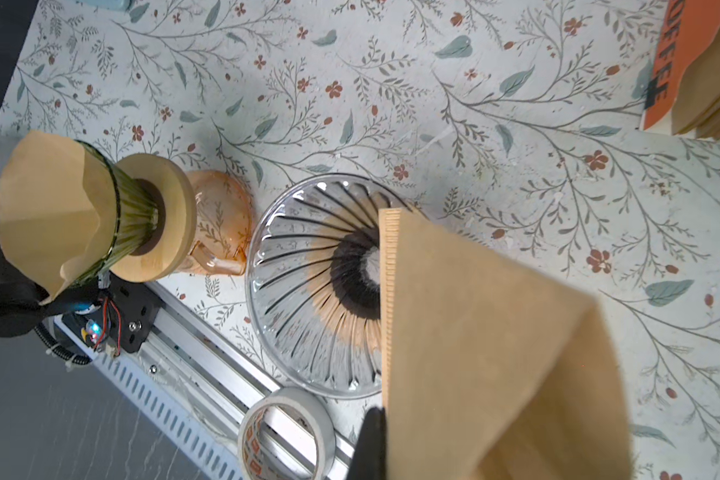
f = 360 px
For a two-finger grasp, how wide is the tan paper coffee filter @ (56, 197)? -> About 0.091 m.
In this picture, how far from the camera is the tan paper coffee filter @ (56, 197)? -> About 0.237 m.
